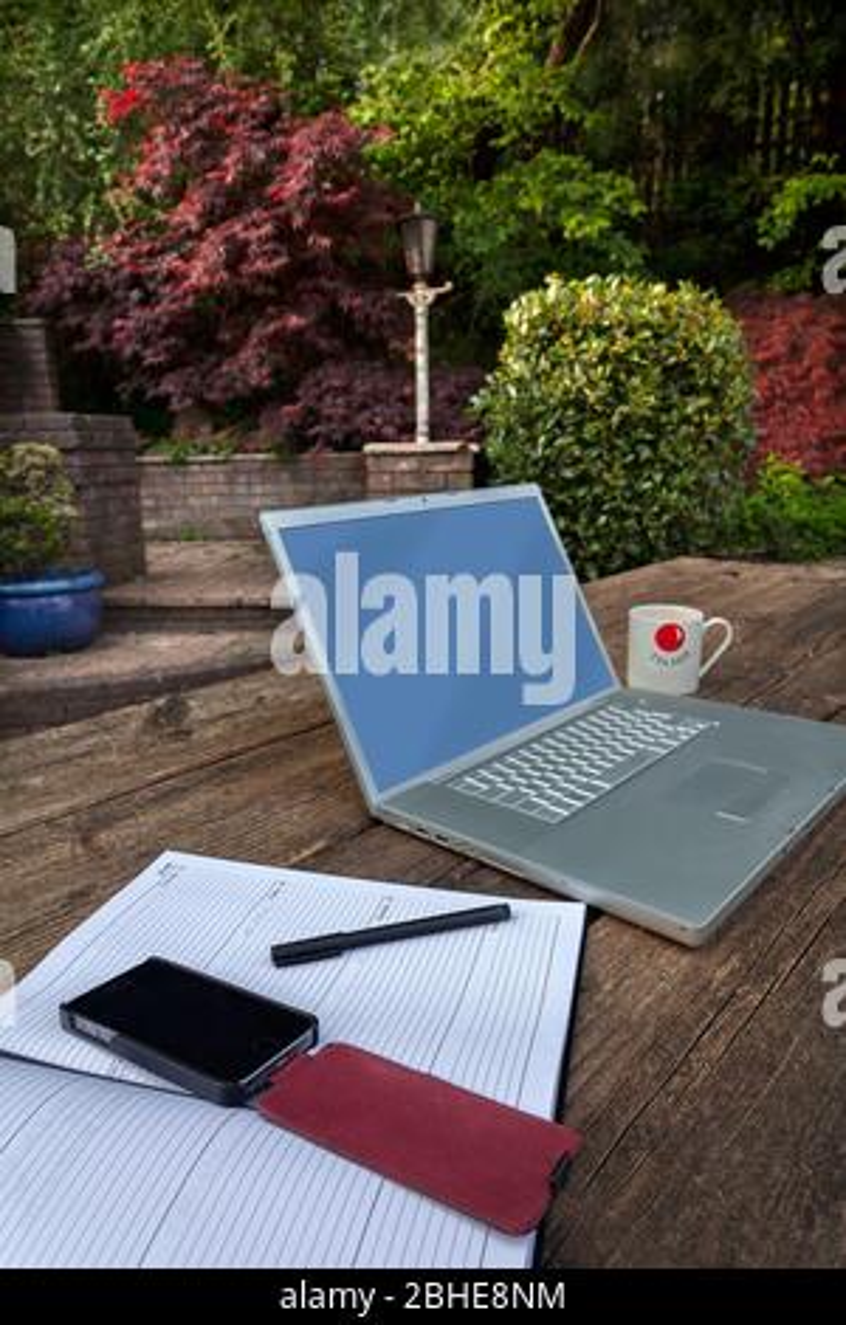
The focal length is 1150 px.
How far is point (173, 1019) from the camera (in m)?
0.594
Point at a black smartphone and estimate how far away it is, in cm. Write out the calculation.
Pixel: (193, 1030)
Edges: (63, 1005), (308, 1047)
Size in the image = √((308 - 63)² + (1047 - 1005)²) = 249 px
Real size ≈ 12.7 cm
Depth = focal length × real size / size in the image = 1150 × 12.7 / 249 = 58.7 cm
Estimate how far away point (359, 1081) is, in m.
0.557
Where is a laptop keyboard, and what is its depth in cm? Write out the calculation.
Pixel: (579, 759)
Edges: (455, 790), (712, 723)
Size in the image = √((712 - 455)² + (790 - 723)²) = 266 px
Real size ≈ 20.8 cm
Depth = focal length × real size / size in the image = 1150 × 20.8 / 266 = 89.9 cm
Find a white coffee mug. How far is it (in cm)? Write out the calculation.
Pixel: (672, 646)
Edges: (630, 666), (726, 621)
Size in the image = √((726 - 630)² + (666 - 621)²) = 106 px
Real size ≈ 10.1 cm
Depth = focal length × real size / size in the image = 1150 × 10.1 / 106 = 109.6 cm
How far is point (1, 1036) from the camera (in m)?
0.594
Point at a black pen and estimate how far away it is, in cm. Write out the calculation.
Pixel: (384, 934)
Edges: (272, 957), (509, 909)
Size in the image = √((509 - 272)² + (957 - 909)²) = 242 px
Real size ≈ 13.9 cm
Depth = focal length × real size / size in the image = 1150 × 13.9 / 242 = 66.1 cm
